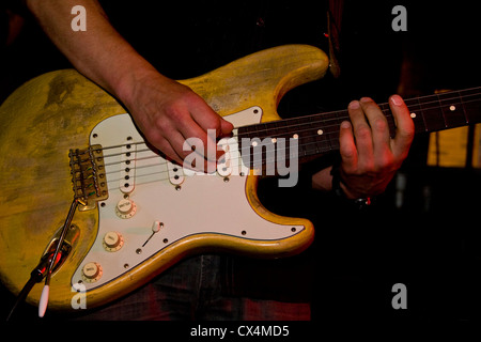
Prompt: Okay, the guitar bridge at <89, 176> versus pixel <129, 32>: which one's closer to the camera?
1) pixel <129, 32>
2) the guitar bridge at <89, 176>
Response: 2

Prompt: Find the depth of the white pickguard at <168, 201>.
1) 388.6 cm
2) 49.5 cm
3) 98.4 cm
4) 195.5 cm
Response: 2

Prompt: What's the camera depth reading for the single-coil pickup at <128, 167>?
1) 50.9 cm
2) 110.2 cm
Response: 1

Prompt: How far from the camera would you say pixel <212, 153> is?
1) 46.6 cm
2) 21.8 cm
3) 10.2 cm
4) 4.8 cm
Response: 1

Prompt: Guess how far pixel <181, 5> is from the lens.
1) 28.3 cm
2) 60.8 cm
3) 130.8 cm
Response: 2

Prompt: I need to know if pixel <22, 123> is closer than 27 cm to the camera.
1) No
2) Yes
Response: 1

